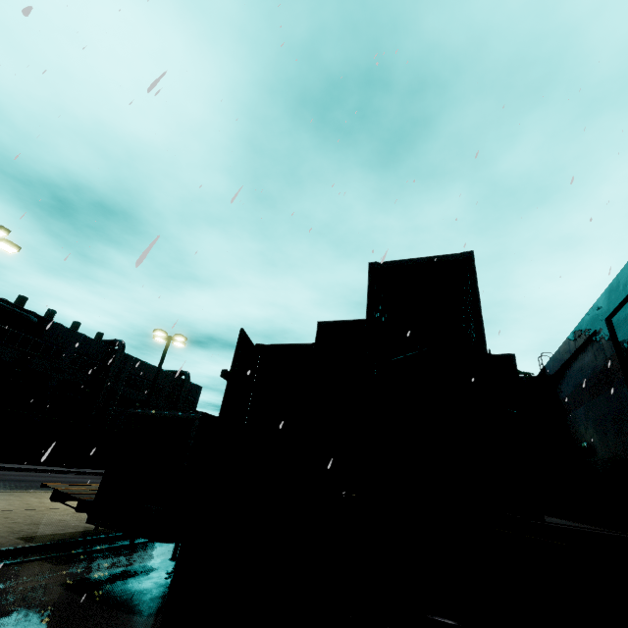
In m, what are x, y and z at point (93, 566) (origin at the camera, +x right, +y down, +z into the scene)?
(-6.09, 6.99, 8.69)

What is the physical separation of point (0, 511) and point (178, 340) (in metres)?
11.3

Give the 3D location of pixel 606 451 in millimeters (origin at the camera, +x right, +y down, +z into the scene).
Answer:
(13125, 6178, 14070)

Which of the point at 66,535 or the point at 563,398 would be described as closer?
the point at 66,535

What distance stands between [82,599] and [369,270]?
368 inches

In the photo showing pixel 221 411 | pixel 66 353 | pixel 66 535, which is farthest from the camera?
pixel 66 353

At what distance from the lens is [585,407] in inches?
626

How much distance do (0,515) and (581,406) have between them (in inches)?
1025

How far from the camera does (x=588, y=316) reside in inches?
574

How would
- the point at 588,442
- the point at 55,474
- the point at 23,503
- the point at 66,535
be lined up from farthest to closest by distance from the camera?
the point at 55,474 → the point at 588,442 → the point at 23,503 → the point at 66,535

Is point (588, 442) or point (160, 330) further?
point (160, 330)

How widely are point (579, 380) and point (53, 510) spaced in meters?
25.7

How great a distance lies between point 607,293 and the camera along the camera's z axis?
1285 cm

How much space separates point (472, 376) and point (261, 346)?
429 centimetres

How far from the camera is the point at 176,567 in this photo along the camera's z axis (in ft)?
19.6

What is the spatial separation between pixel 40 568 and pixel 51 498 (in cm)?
223

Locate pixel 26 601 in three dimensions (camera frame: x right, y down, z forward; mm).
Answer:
(-5861, 5841, 6391)

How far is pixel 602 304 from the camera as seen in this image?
1327cm

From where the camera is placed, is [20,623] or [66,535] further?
[66,535]

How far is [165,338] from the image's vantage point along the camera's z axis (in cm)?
2155

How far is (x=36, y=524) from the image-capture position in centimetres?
1105

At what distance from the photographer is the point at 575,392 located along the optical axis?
55.5 ft

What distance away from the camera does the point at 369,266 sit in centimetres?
835
